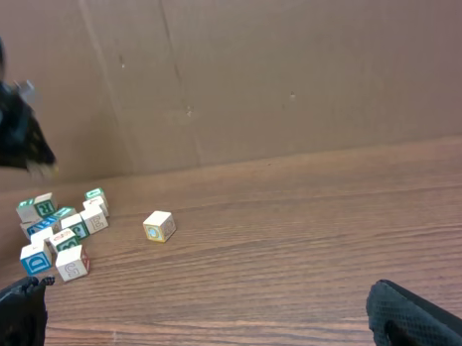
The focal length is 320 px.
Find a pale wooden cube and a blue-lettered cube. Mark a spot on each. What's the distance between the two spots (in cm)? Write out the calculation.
Pale wooden cube: at (159, 224), depth ~ 43.3 cm
Blue-lettered cube: at (35, 258), depth ~ 43.0 cm
Offset in the image plane ~ 17.3 cm
Depth offset = 43.3 - 43.0 = 0.3 cm
Total distance = sqrt(offset in the image plane**2 + depth offset**2) = sqrt(17.3**2 + 0.3**2) = 17.3 cm
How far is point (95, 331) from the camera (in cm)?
32.6
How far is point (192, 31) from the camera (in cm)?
54.1
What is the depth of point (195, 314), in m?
0.321
